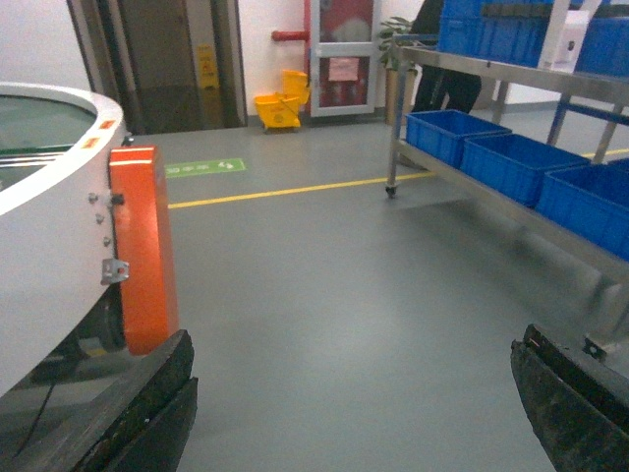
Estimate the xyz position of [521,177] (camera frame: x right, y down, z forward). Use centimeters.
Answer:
(79.1, -27.5, 159.1)

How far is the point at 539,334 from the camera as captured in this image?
0.096 m

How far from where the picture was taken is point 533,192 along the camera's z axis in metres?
1.572

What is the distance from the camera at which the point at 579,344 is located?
147.1 centimetres

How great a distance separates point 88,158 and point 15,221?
217mm

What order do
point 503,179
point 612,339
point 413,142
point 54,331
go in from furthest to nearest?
point 413,142 > point 503,179 > point 612,339 > point 54,331

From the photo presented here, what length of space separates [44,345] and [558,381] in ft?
2.410

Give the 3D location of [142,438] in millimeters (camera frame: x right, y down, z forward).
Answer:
(-35, 37, 76)

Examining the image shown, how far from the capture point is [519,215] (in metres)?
1.587

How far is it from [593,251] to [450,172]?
0.782m

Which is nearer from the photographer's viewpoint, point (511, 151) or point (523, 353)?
point (523, 353)

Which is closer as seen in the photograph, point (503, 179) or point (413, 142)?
point (503, 179)

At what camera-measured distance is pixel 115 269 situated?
778mm

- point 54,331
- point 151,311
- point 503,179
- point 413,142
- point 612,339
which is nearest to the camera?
point 54,331

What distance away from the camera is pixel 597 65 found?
1.446m

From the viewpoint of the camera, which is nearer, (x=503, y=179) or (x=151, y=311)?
(x=151, y=311)

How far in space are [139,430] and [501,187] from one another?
72.12 inches

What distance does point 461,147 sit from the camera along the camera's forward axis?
1914 millimetres

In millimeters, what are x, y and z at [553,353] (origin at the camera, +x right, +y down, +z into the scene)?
(52, 24, 90)

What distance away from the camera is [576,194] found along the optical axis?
1390 millimetres

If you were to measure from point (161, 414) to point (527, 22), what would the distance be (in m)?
1.921

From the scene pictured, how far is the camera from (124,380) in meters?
0.085

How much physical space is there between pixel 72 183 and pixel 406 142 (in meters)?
1.937
